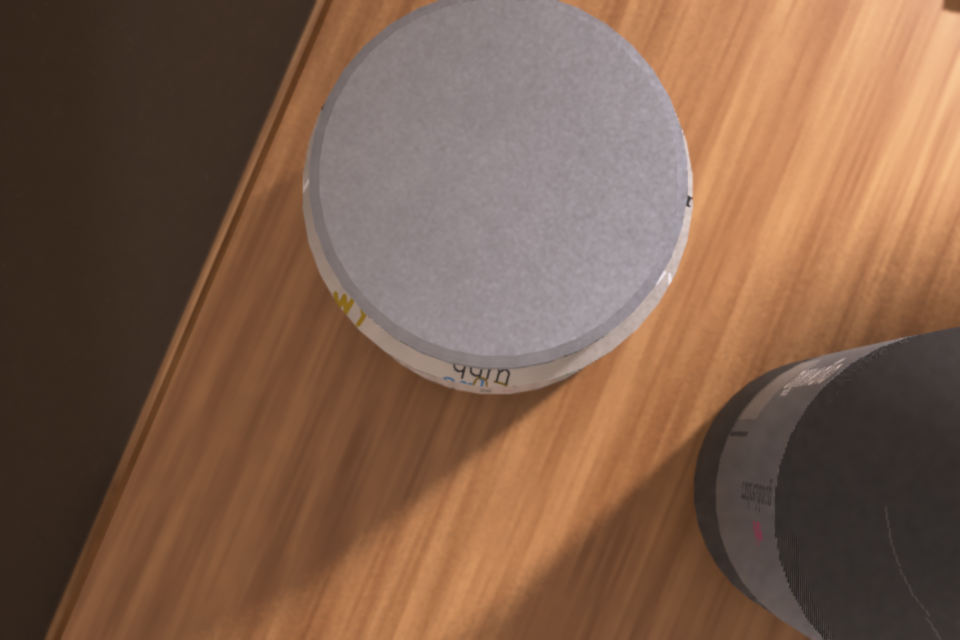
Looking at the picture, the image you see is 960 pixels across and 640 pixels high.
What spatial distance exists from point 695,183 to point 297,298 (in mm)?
95

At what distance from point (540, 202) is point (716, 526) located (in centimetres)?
9.4

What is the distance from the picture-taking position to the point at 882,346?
0.300 meters

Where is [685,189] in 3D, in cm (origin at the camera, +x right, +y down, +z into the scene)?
(3.6, -2.3, 32.1)

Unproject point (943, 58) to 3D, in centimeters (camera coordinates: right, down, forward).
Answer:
(10.7, -6.0, 41.9)

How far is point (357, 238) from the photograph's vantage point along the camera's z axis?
319 mm

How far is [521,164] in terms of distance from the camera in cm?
32.0

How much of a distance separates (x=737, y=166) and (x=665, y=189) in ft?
0.335

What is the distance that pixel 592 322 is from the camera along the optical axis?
318 mm

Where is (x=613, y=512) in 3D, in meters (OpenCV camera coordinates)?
(0.030, 0.044, 0.413)

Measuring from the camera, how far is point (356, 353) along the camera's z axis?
1.362 ft

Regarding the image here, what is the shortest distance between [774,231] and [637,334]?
39mm

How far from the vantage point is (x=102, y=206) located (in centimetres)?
100.2

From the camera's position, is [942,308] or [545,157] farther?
[942,308]

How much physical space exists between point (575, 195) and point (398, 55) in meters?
0.040

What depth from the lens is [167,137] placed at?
3.559 ft

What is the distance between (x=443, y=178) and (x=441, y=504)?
115mm

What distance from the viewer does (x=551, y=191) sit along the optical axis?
0.320 m

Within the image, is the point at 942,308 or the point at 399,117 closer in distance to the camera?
the point at 399,117

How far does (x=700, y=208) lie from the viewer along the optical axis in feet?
1.368
